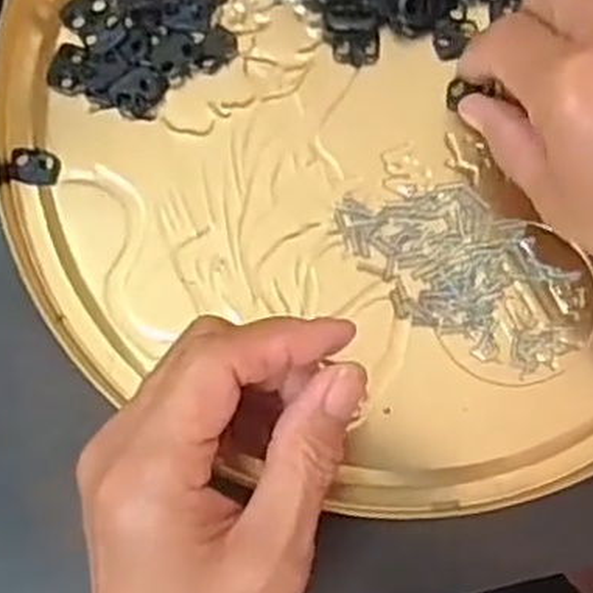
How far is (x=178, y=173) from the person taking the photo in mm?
361

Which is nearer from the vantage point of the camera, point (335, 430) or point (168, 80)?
point (335, 430)

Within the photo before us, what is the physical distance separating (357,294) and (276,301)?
0.099 feet

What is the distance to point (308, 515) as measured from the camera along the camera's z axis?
0.862 feet

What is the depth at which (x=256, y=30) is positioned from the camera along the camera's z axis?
37.3 centimetres

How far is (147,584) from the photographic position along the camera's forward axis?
0.254m

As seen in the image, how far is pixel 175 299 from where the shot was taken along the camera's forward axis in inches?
13.78

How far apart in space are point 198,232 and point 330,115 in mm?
68

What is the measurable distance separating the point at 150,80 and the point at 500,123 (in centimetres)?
13.2

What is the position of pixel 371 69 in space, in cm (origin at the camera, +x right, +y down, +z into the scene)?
(3.0, -8.8, 37.0)

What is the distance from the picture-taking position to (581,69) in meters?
0.278

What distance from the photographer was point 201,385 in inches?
9.99

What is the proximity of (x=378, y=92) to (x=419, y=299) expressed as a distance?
0.274 feet

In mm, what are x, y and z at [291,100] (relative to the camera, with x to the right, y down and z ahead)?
(0, -74, 366)

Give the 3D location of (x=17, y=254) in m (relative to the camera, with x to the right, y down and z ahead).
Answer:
(-0.098, -0.014, 0.350)

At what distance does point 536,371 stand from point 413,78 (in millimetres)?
125

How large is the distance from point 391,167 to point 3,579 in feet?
0.740

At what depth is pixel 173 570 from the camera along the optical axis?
250mm

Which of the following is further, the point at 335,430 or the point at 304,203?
the point at 304,203

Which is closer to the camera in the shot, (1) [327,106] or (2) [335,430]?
(2) [335,430]

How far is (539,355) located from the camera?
0.341m
